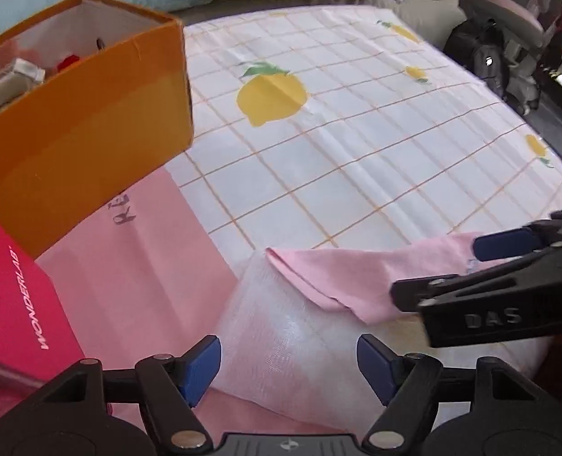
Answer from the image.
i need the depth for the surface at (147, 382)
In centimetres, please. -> 8cm
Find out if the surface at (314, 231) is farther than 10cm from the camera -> Yep
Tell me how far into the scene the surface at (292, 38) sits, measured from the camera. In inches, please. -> 16in
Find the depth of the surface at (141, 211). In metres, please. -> 0.23m
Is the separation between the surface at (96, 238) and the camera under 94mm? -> Nope
